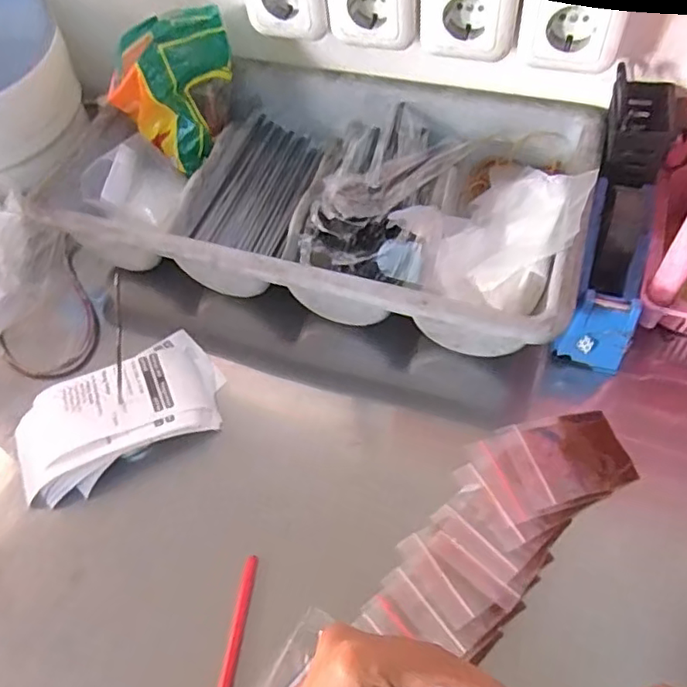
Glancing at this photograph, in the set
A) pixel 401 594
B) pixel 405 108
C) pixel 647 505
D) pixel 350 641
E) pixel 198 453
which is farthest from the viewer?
pixel 405 108

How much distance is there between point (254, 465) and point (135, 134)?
1.199 ft

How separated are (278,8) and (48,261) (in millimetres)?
357

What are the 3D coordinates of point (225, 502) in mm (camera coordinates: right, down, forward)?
(-100, 134, 509)

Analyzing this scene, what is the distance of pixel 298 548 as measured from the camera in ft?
1.594

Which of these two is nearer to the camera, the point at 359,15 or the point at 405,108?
the point at 359,15

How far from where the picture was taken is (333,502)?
500 millimetres

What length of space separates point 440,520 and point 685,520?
19.4 cm

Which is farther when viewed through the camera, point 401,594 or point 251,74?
point 251,74

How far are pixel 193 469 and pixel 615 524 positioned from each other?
349mm

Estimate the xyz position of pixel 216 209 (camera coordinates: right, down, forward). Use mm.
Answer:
(-132, -139, 623)

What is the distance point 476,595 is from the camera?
1.387 feet

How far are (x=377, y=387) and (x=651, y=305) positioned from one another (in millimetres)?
265

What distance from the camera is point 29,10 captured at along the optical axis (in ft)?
2.330

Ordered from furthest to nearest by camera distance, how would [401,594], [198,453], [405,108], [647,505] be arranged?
[405,108] → [198,453] → [647,505] → [401,594]

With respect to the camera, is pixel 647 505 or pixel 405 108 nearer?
pixel 647 505

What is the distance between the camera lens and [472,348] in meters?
0.535

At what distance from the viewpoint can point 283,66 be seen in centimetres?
65.9

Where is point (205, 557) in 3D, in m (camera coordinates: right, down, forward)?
(-0.111, 0.173, 0.486)

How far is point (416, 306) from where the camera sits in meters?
0.479

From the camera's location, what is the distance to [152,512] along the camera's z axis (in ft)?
1.667

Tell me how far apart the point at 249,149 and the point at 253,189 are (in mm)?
52

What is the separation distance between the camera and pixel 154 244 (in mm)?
526
